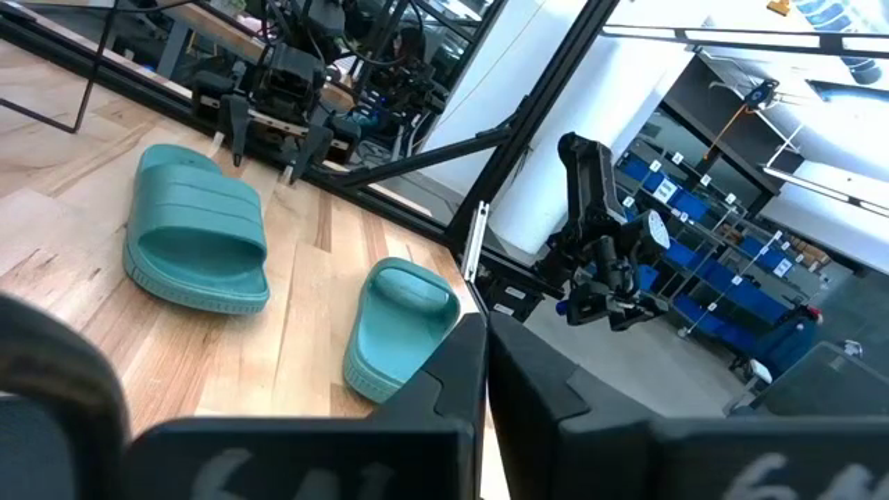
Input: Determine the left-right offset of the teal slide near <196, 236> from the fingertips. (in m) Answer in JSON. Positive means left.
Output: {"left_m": 0.209}
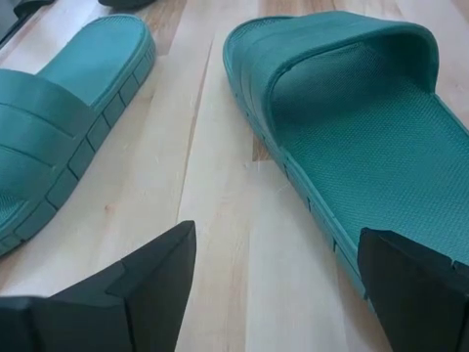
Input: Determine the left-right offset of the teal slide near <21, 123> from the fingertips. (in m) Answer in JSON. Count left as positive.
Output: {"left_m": 0.146}
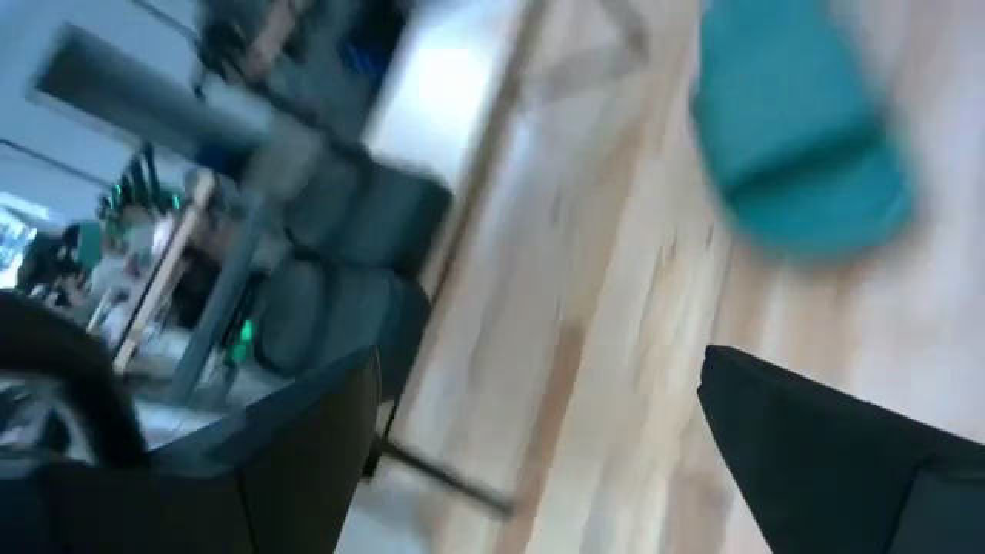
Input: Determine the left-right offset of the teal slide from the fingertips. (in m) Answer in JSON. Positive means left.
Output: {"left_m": -0.162}
